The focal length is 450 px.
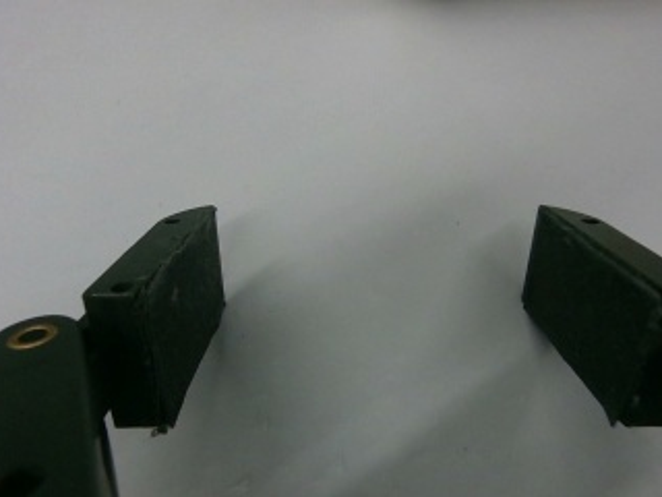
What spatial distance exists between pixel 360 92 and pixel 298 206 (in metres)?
0.040

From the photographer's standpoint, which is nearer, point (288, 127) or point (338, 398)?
point (338, 398)

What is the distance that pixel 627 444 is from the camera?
0.083 m

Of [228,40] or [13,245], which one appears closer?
[13,245]

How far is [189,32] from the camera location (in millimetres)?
142

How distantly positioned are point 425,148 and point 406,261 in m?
0.033

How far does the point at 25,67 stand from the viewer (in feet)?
0.459

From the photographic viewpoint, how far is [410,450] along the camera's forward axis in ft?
0.281

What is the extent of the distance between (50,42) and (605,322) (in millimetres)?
170

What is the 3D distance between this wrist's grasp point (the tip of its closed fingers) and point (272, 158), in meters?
0.032

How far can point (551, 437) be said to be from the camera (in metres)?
0.085

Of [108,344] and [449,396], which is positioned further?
[449,396]

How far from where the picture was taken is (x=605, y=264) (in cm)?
6.7

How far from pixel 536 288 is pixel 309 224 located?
0.172 ft

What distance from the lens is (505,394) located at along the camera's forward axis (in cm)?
8.9

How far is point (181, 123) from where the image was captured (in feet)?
0.412

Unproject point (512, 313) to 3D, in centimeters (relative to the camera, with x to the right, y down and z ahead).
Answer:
(3.9, 1.4, 9.6)

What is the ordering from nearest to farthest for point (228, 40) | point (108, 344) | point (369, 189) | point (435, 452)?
point (108, 344), point (435, 452), point (369, 189), point (228, 40)

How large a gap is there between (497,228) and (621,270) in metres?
0.042

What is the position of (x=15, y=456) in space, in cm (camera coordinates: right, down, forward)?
(-3.0, 2.0, 4.3)

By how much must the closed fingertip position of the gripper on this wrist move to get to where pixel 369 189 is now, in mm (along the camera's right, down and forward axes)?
(2, -10, 4)

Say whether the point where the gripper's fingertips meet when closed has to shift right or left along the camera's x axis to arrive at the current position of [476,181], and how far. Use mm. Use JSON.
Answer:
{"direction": "right", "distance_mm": 29}

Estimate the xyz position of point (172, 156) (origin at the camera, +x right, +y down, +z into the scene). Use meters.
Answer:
(-0.042, -0.025, 0.120)

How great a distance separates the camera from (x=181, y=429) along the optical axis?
90 mm

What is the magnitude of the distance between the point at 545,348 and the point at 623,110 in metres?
0.072

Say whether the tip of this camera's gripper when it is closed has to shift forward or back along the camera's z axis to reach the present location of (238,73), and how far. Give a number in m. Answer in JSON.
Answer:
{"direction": "forward", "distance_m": 0.025}

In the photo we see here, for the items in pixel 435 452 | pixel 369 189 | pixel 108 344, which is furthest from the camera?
pixel 369 189
